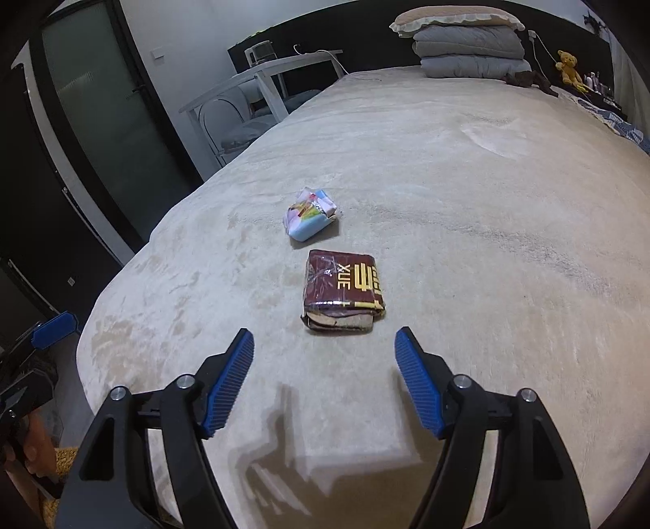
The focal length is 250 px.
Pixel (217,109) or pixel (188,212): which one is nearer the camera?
Pixel (188,212)
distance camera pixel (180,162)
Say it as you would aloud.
Fifty-three inches
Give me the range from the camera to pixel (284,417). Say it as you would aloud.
Six inches
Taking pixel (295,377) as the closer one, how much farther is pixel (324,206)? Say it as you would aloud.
Two inches
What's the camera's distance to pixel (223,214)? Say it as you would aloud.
Twelve inches
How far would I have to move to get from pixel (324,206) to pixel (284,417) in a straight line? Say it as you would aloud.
Seven inches
